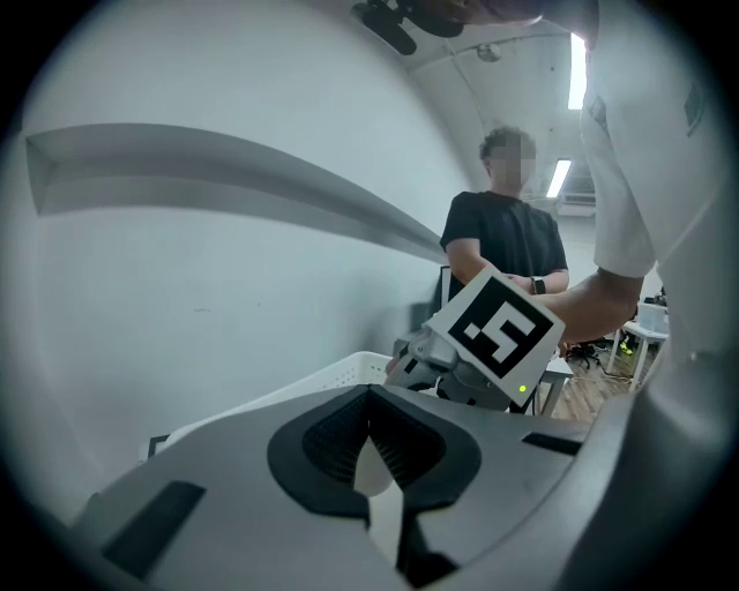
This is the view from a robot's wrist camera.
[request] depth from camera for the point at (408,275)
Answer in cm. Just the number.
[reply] 107.6
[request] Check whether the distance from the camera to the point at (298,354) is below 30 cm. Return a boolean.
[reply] false
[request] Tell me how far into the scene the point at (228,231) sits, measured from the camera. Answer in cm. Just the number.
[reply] 40.1
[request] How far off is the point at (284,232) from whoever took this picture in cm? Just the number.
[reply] 52.4
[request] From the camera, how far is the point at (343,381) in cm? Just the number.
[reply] 32.7
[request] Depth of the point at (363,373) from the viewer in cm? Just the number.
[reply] 36.1
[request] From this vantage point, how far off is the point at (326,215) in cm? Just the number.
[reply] 62.5
